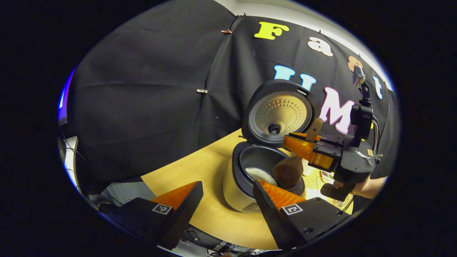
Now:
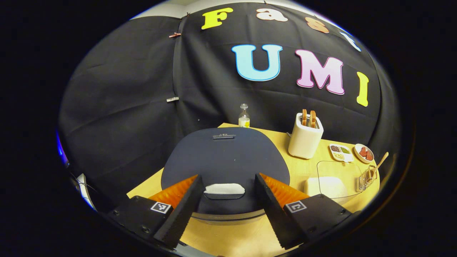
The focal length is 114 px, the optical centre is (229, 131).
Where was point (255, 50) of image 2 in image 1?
[293, 75]
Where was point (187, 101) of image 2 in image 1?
[213, 98]
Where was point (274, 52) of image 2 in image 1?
[308, 83]
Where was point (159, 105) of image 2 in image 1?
[188, 92]
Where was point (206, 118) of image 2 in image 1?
[224, 118]
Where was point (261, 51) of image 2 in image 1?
[298, 78]
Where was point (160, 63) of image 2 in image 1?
[205, 53]
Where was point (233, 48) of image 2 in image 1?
[276, 67]
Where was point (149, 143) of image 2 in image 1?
[163, 125]
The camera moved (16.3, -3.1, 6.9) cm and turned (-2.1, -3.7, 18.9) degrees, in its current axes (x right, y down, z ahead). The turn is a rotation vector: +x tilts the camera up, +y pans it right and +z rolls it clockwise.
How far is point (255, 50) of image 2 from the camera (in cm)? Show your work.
Match in image 1: (293, 75)
Lens distortion: too large to triangulate
Depth ~ 52.7 cm
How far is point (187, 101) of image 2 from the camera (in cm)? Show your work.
Match in image 1: (213, 98)
Lens distortion: too large to triangulate
Depth ~ 82.5 cm
